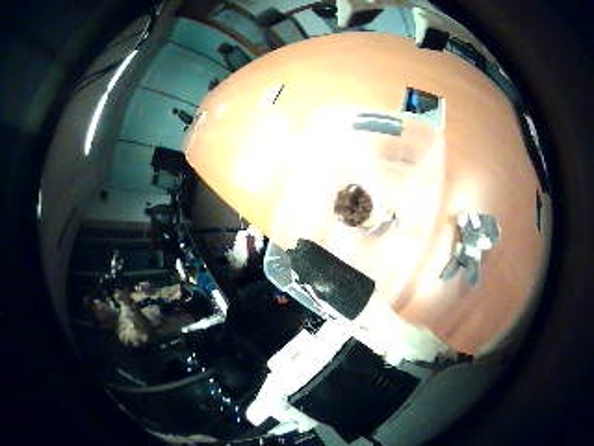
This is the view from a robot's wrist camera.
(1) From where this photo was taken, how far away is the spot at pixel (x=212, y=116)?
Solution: around 127.3 centimetres
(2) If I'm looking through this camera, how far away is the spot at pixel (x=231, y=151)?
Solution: around 85.4 centimetres
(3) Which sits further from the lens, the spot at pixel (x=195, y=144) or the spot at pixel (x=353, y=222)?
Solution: the spot at pixel (x=195, y=144)
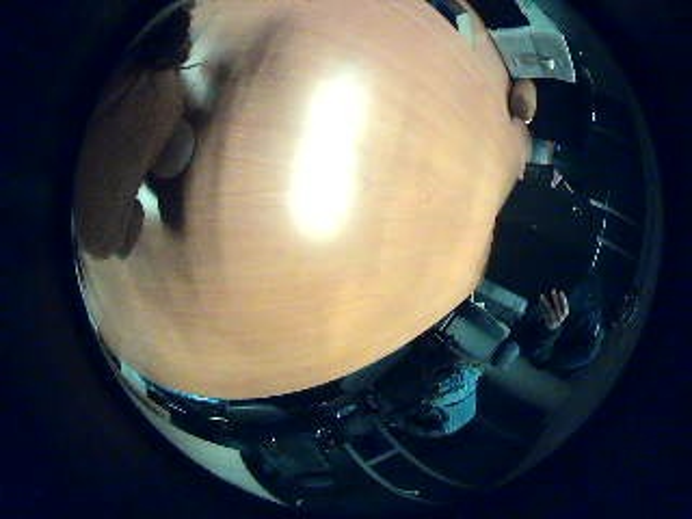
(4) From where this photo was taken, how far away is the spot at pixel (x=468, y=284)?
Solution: around 36.3 centimetres
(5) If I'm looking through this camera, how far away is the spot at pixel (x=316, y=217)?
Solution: around 11.0 centimetres
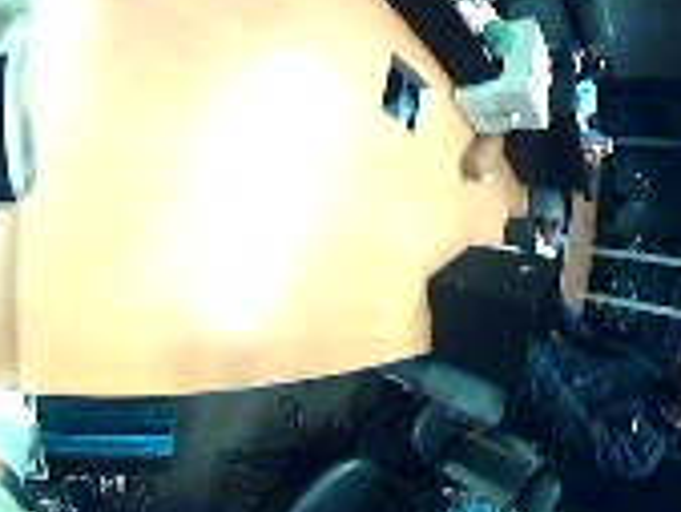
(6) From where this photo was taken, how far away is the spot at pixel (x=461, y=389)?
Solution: around 96.2 centimetres
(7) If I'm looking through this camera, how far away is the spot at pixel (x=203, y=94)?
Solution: around 38.0 centimetres
